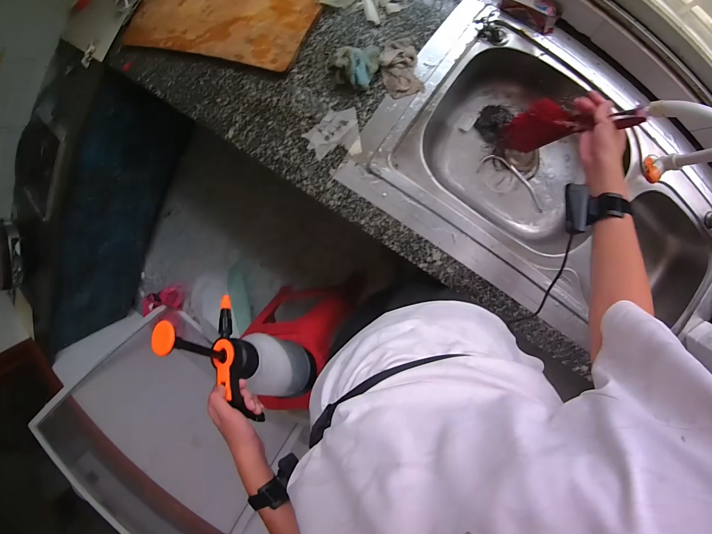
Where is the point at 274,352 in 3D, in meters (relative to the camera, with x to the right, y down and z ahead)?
(-0.137, 0.138, 0.560)

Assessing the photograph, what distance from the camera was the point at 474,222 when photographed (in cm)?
61.1

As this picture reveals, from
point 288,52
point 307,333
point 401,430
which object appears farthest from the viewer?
point 307,333

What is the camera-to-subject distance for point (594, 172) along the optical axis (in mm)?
407

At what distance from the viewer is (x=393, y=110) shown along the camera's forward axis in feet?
1.990

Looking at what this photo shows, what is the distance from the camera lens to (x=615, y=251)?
353 mm

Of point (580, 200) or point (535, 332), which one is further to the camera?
point (535, 332)

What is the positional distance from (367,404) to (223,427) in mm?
236

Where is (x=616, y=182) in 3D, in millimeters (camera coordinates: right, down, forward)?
(354, -125, 380)

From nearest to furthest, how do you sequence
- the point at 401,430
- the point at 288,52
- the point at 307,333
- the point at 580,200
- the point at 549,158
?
the point at 401,430 < the point at 580,200 < the point at 288,52 < the point at 549,158 < the point at 307,333

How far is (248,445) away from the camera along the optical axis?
1.396 feet

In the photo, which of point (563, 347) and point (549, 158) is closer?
point (563, 347)

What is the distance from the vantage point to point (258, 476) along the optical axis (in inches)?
16.22

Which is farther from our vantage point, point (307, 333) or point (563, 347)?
point (307, 333)

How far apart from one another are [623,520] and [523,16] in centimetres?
74.8

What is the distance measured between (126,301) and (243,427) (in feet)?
5.189

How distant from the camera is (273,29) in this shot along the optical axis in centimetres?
60.2

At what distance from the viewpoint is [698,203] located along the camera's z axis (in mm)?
462

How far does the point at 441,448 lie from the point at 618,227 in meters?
0.356

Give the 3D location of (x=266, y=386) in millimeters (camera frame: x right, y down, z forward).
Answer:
(-152, 191, 541)

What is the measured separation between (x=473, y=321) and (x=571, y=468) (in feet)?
1.003

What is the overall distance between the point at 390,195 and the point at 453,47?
31.7cm

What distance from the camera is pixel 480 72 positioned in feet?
2.252
